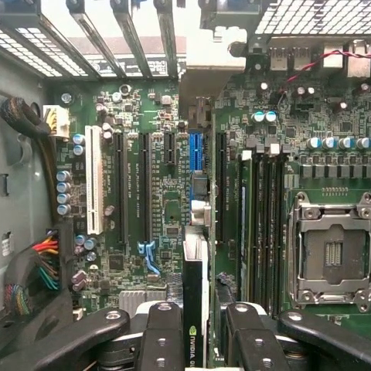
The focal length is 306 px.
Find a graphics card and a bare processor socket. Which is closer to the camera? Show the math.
Graphics card: at (193, 294), depth ≈ 12.4 cm
Bare processor socket: at (332, 254), depth ≈ 25.3 cm
Depths: 12.4 < 25.3
Closer: graphics card
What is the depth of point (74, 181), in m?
0.252
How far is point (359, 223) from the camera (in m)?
0.247
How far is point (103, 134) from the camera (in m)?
0.248
